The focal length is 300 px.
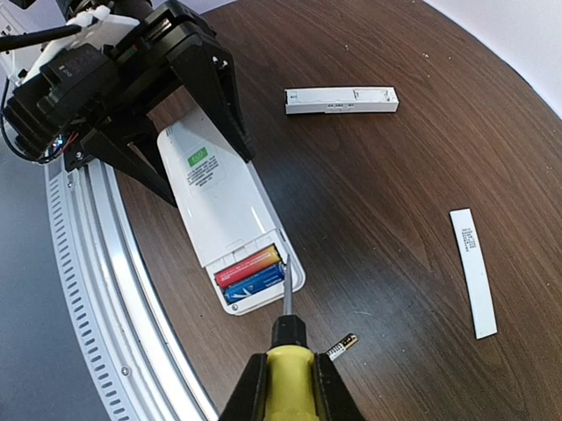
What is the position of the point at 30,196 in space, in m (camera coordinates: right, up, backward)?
(-0.418, 0.019, -0.364)

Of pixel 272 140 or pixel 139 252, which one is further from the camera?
pixel 272 140

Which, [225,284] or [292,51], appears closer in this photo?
[225,284]

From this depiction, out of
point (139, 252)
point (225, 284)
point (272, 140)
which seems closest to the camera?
point (225, 284)

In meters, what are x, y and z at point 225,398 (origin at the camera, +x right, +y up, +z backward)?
(-0.061, -0.192, -0.255)

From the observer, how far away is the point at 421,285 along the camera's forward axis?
28.8cm

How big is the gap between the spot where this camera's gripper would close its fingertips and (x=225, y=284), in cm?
8.9

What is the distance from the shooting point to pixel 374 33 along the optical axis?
454 millimetres

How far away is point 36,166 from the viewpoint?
0.388m

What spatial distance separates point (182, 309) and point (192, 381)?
0.079 m

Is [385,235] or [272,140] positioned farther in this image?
[272,140]

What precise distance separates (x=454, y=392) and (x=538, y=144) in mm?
392

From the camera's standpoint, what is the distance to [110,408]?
246 mm

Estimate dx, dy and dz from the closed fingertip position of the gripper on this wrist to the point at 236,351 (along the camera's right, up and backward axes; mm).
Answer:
(-51, -89, -182)

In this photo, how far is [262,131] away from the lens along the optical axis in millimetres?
376

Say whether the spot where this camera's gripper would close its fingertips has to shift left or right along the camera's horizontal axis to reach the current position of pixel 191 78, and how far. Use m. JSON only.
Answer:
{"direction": "left", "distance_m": 0.050}

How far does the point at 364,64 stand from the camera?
1.377 ft

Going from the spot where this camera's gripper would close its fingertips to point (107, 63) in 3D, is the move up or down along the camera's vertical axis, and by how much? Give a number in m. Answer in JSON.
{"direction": "up", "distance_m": 0.117}

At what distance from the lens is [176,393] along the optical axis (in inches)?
10.11

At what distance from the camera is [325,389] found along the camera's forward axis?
66mm

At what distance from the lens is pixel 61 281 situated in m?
0.308

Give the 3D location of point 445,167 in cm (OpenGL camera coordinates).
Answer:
(20.5, 5.3, -34.1)

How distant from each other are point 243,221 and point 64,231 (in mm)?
330

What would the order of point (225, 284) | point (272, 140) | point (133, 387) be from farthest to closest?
point (272, 140) → point (133, 387) → point (225, 284)

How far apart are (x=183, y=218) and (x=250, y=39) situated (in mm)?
412

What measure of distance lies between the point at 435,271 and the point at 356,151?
171 mm

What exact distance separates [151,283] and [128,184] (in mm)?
140
